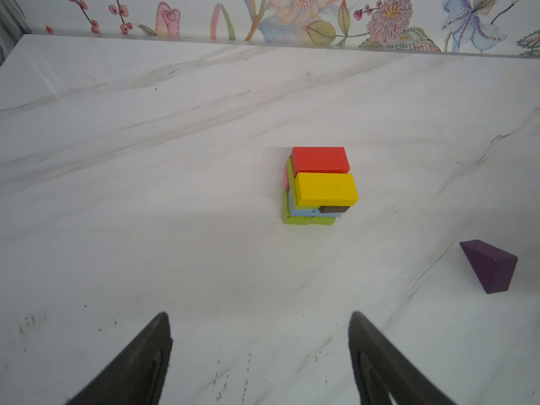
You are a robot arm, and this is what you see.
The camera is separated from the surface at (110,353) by 8 in.
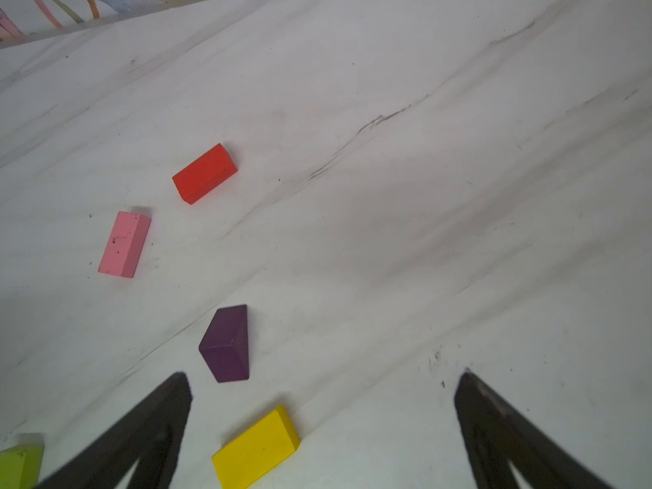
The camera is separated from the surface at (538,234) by 9 in.
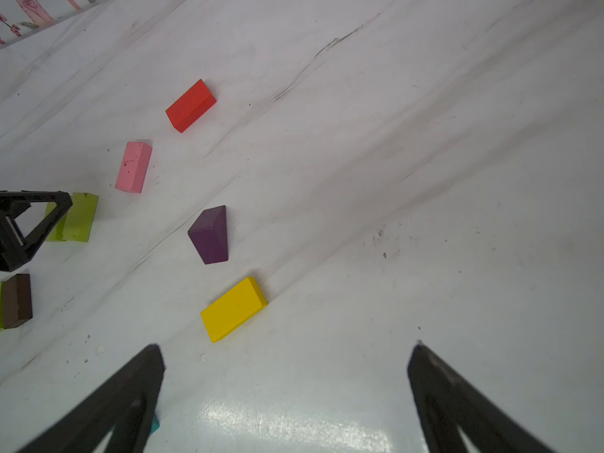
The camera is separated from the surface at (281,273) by 10 in.
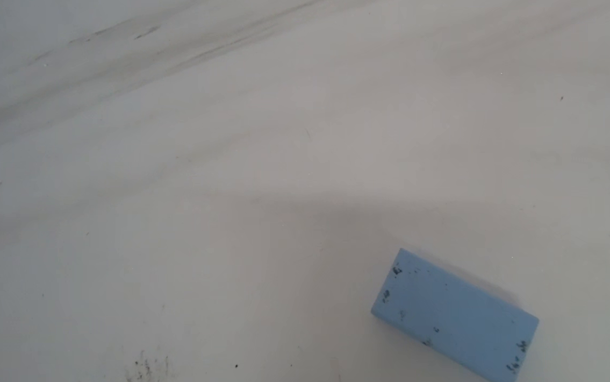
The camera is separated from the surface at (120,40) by 10 in.
